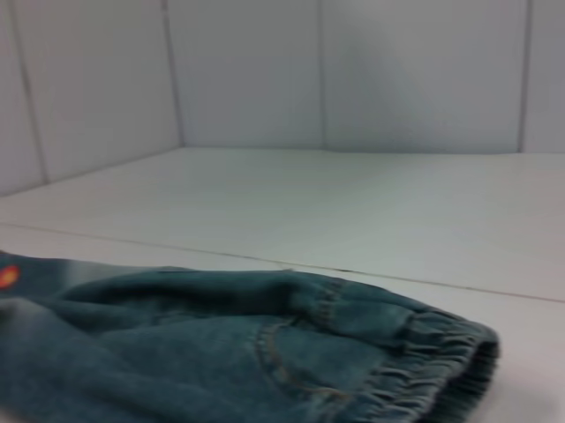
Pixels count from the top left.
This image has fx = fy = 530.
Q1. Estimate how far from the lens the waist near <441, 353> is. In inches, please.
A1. About 12.1 inches from the camera.

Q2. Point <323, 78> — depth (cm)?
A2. I'd estimate 103.0 centimeters.

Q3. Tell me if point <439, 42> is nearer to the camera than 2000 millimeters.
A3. Yes

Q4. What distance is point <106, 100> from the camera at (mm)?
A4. It's roughly 1048 millimeters from the lens.

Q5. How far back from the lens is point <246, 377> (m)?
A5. Depth: 0.321 meters.

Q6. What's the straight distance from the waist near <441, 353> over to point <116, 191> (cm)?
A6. My estimate is 70.3 centimeters.

